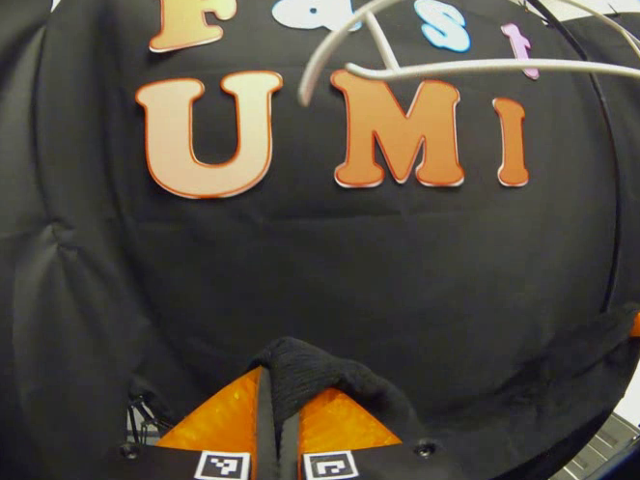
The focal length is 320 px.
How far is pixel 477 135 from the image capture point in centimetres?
65.9

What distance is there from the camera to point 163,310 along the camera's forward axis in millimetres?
650

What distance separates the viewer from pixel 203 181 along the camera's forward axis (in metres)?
0.58

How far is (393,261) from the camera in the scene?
72.3 cm

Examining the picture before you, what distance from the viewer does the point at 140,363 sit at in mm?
677

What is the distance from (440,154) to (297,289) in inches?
19.32

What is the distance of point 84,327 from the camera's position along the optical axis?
0.53 metres

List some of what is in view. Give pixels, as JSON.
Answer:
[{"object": "black garment", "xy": [317, 364]}, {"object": "bare hanger", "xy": [481, 30]}]

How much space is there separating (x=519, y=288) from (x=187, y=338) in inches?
37.43

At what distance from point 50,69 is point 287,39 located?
56.9 centimetres

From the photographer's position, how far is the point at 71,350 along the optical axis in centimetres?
48.5

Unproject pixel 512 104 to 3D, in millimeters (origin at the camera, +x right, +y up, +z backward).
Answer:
(539, 397, -643)

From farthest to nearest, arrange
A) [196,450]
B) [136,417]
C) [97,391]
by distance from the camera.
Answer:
[136,417], [97,391], [196,450]

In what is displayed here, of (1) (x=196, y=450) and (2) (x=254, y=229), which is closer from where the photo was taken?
(1) (x=196, y=450)

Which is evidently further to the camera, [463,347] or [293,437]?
[463,347]

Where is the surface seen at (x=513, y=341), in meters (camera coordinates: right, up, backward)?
(0.635, -0.369, -0.807)

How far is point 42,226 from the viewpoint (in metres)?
0.45

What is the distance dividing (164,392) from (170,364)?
5.85 inches
